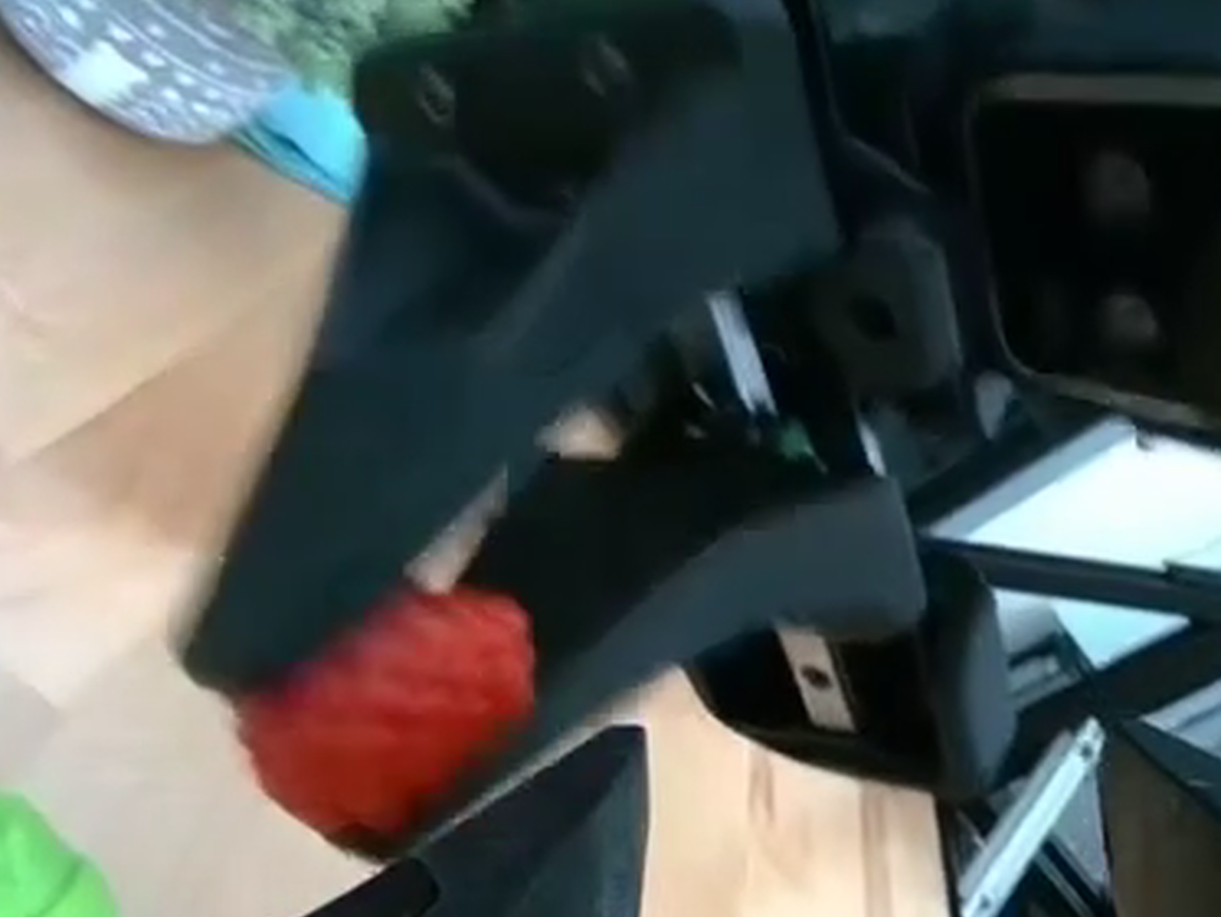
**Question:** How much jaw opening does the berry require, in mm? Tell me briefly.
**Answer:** 19mm or so.

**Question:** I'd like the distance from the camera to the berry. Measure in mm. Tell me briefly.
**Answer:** The camera is 101mm from the berry.

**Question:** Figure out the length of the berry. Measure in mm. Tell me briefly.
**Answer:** Probably 29mm.

